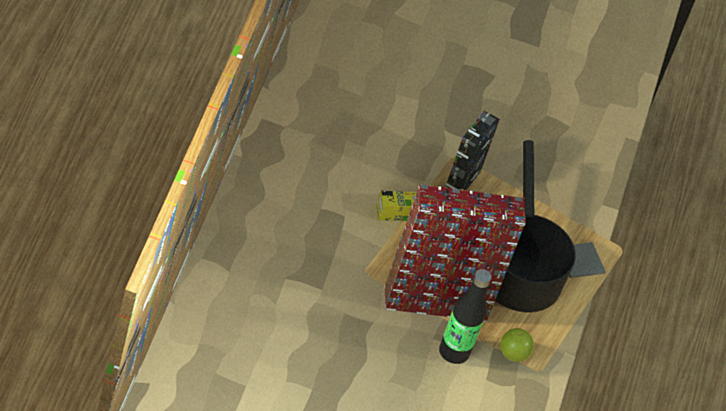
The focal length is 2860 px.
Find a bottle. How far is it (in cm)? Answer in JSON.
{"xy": [466, 320], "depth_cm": 526.3}
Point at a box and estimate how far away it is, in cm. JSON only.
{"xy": [473, 151], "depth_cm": 552.3}
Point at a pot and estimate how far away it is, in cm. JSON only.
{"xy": [536, 254], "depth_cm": 557.1}
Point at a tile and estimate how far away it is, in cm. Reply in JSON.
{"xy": [586, 261], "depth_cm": 558.4}
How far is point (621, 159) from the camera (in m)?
5.787
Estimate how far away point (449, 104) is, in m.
5.788
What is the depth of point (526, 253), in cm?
556.8
